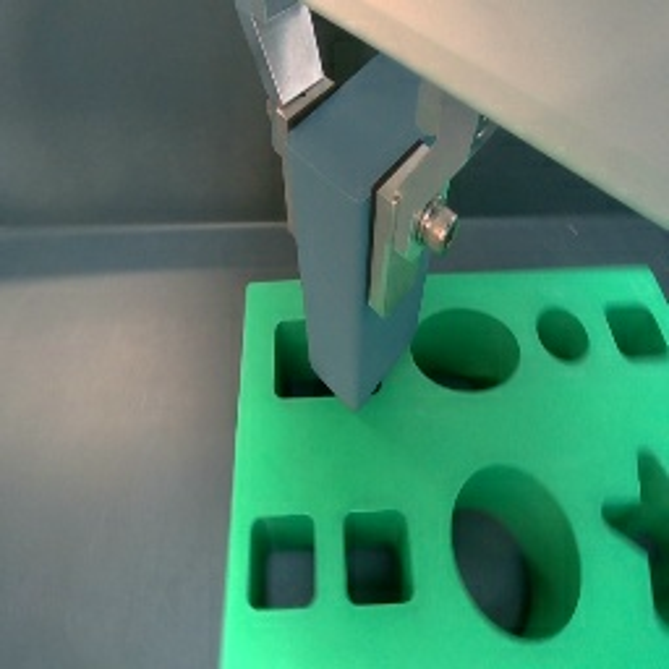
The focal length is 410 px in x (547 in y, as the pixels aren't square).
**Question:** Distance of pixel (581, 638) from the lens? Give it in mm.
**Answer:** 153 mm

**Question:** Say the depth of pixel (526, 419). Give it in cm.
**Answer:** 19 cm

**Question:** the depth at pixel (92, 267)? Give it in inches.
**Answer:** 12 in

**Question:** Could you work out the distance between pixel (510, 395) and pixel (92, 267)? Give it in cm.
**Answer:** 28 cm

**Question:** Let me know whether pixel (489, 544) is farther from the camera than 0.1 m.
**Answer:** Yes

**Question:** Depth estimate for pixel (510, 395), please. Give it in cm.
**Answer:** 20 cm

